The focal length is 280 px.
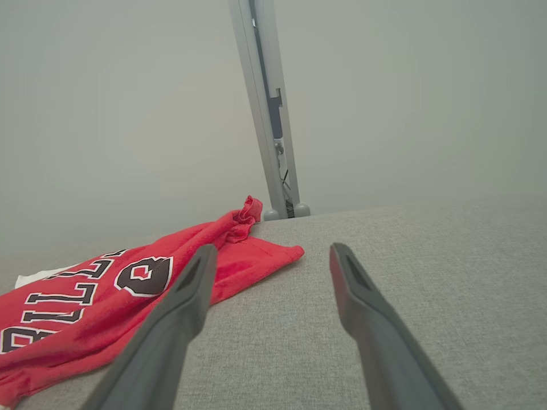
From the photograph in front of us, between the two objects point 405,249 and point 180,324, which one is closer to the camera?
point 180,324

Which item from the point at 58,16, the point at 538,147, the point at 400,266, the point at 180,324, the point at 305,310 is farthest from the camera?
the point at 538,147

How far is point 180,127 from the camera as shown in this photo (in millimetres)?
602

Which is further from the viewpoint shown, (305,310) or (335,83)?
(335,83)

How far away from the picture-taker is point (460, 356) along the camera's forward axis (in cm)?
16.6

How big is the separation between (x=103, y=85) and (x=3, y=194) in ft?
1.350

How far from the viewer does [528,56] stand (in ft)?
1.688

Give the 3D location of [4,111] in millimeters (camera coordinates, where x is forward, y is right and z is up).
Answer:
(589, -579, 203)

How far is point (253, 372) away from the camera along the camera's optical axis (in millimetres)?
177

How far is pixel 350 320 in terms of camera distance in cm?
8.0

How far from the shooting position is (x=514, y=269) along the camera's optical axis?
0.226 metres

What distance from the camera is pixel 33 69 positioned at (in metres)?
0.555

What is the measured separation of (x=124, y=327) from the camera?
0.710 ft

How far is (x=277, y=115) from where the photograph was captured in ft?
1.966

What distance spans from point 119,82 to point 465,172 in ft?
2.453

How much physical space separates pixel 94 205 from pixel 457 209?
29.61 inches

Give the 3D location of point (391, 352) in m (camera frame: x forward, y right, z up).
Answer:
(0.062, 0.027, -0.034)

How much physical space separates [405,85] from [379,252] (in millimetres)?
418

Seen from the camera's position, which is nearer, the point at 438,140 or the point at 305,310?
the point at 305,310

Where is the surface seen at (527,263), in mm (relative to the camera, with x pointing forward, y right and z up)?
(229, 214, -49)

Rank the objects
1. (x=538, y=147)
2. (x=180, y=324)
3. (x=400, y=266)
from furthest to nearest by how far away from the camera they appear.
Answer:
(x=538, y=147) → (x=400, y=266) → (x=180, y=324)

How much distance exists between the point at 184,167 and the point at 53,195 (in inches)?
13.61

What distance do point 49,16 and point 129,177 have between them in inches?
12.79
